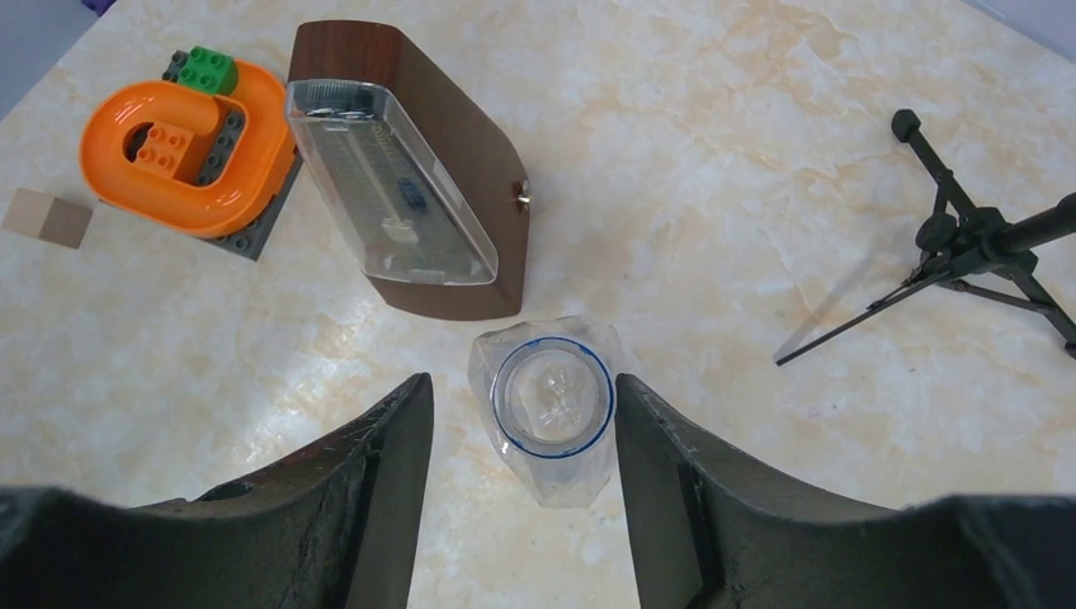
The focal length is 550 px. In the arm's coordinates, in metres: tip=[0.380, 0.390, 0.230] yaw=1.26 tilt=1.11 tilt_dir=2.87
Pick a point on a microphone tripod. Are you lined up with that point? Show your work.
Microphone tripod: pixel (973, 244)
Spot straight below the gripper: (548, 417)
Error right in the picture ≈ 0.226 m
Error up in the picture ≈ 0.085 m
Picture right, in the arm's axes = (cos(yaw), sin(yaw)) = (cos(1.26), sin(1.26)) = (0.306, 0.952)
Picture up, in the arm's axes = (-sin(yaw), cos(yaw)) = (-0.952, 0.306)
Move = error right · picture right + error up · picture up = 0.226 · (0.306, 0.952) + 0.085 · (-0.952, 0.306) = (-0.012, 0.241) m
Target = tip + move = (0.380, 0.390) + (-0.012, 0.241) = (0.368, 0.631) m
Distance to move = √((-0.012)² + 0.241²) = 0.241 m
Lined up (within 0.02 m)? 0.241 ≥ 0.02, so no
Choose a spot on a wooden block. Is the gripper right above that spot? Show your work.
Wooden block: pixel (42, 216)
Spot straight below the gripper: (548, 417)
Error right in the picture ≈ -0.345 m
Error up in the picture ≈ 0.131 m
Picture right, in the arm's axes = (cos(yaw), sin(yaw)) = (cos(1.26), sin(1.26)) = (0.306, 0.952)
Picture up, in the arm's axes = (-sin(yaw), cos(yaw)) = (-0.952, 0.306)
Move = error right · picture right + error up · picture up = -0.345 · (0.306, 0.952) + 0.131 · (-0.952, 0.306) = (-0.230, -0.288) m
Target = tip + move = (0.380, 0.390) + (-0.230, -0.288) = (0.150, 0.102) m
Distance to move = √((-0.230)² + (-0.288)²) = 0.369 m
Lined up (within 0.02 m)? 0.369 ≥ 0.02, so no
